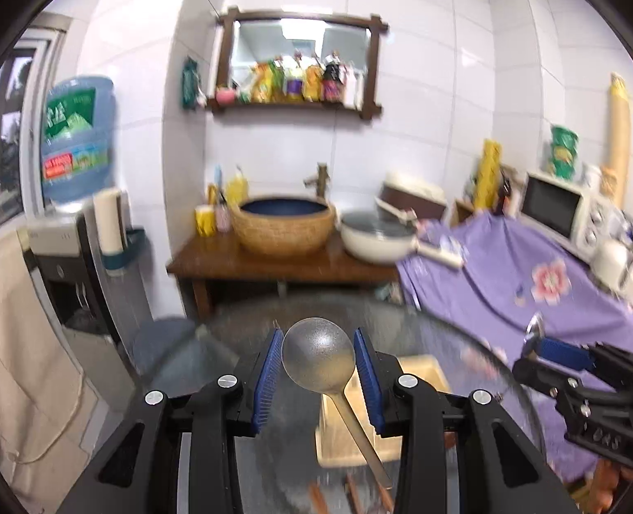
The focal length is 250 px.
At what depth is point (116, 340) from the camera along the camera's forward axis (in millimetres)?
625

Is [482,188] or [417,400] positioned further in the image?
[482,188]

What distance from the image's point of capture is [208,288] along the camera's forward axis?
2.744 ft

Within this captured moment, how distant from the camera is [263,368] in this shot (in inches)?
3.42

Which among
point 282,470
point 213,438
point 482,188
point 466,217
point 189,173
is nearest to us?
point 213,438

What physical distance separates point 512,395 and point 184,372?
2.190 feet

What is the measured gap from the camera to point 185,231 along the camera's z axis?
91.1 centimetres

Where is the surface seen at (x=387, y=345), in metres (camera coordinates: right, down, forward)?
(0.155, 0.191, 0.506)

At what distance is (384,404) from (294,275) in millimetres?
720

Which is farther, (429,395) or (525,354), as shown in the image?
(525,354)

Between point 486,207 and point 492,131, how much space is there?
493 mm

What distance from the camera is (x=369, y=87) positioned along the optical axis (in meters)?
0.92

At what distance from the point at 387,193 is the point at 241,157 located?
0.67 m

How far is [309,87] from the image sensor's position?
0.87 meters

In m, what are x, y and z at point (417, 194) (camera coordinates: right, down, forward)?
(0.405, -0.253, 0.933)

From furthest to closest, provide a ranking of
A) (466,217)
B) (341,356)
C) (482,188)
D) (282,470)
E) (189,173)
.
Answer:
(466,217), (482,188), (189,173), (282,470), (341,356)

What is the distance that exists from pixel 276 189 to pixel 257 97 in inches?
17.32

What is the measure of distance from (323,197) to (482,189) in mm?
789

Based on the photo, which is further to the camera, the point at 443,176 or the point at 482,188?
the point at 443,176

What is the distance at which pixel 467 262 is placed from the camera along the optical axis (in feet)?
2.54

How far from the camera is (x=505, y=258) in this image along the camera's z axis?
2.572 ft

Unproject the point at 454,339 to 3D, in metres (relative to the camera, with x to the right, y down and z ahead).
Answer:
(0.334, 0.197, 0.522)

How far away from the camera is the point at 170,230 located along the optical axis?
78.0cm
